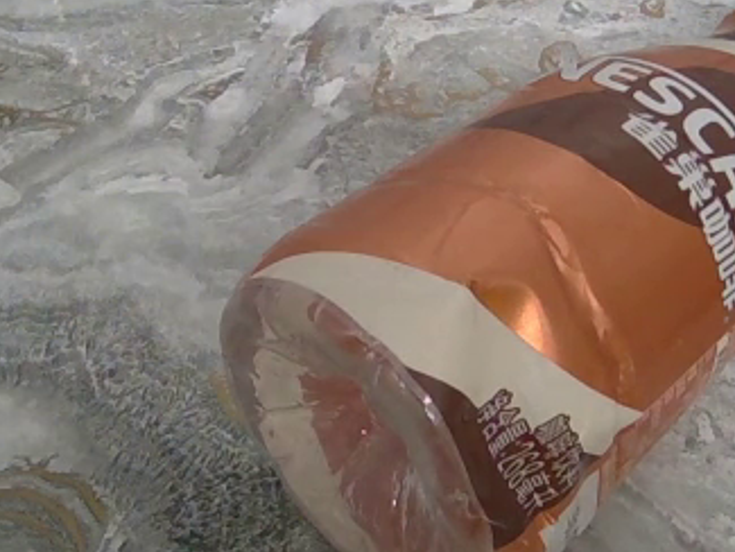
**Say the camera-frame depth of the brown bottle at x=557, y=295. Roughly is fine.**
12 cm.

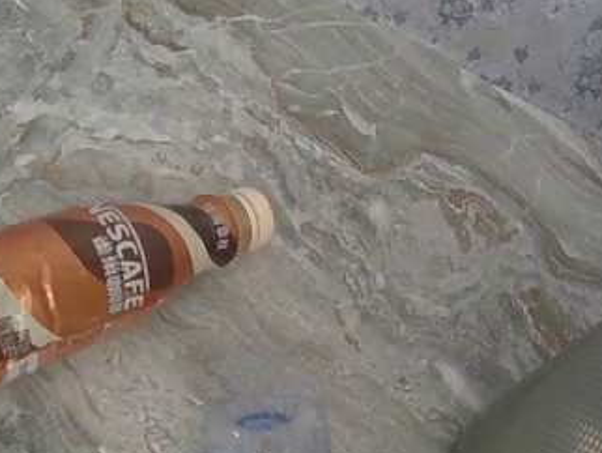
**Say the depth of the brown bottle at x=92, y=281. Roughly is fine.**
29 cm.

